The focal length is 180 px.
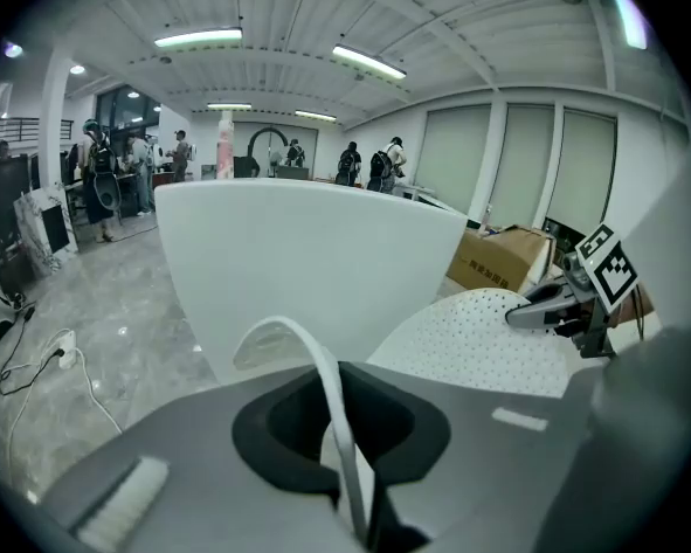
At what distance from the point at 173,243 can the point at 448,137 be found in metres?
4.24

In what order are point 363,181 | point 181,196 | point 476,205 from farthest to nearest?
point 363,181
point 476,205
point 181,196

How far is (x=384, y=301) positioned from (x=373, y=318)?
0.202 ft

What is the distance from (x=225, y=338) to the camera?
347mm

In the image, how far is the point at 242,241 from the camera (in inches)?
10.34

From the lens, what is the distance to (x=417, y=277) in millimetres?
465

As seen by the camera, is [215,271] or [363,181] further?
[363,181]

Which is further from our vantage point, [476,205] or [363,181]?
[363,181]

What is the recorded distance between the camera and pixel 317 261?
332 millimetres

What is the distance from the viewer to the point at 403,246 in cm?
38.9

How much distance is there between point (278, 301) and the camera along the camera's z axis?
1.137 feet

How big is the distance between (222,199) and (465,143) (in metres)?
3.89

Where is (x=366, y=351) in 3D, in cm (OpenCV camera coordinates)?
(7.2, 25.1, 56.4)

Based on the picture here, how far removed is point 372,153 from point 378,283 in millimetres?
5540

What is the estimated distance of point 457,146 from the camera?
2.52m

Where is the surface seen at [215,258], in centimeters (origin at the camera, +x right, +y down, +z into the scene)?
(-22.3, -3.0, 25.8)

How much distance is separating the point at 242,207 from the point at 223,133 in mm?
384

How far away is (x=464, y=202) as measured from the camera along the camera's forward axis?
266.4 centimetres

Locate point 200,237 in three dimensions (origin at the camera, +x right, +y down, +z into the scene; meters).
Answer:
(-0.236, -0.064, 0.232)

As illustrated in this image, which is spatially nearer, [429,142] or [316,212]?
[316,212]

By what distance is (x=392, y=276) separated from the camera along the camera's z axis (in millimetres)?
424

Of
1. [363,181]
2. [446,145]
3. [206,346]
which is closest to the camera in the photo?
[206,346]

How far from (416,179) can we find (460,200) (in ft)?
3.97
